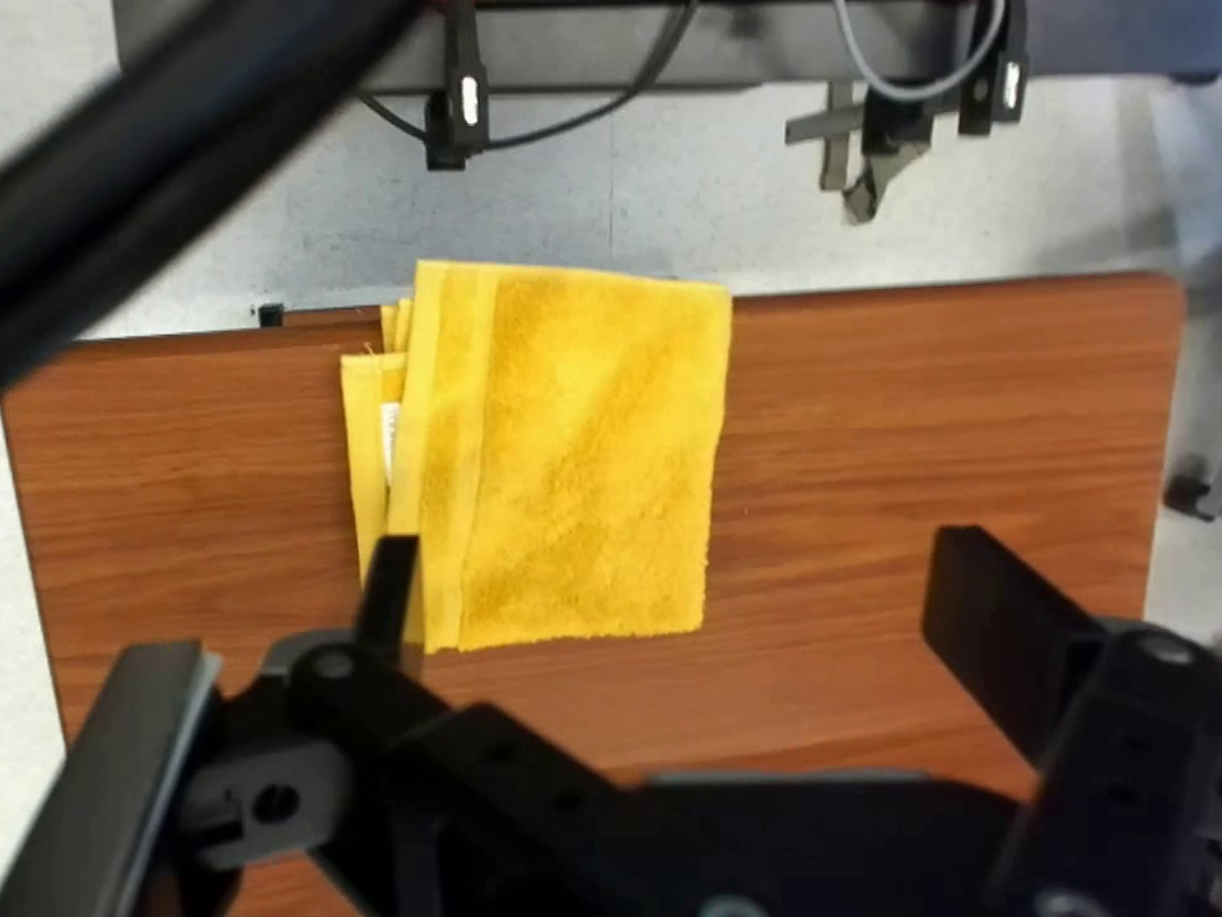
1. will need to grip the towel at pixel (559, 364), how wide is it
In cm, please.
16.8
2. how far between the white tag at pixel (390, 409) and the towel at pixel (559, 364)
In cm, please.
7.7
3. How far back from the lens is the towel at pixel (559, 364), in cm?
41.5
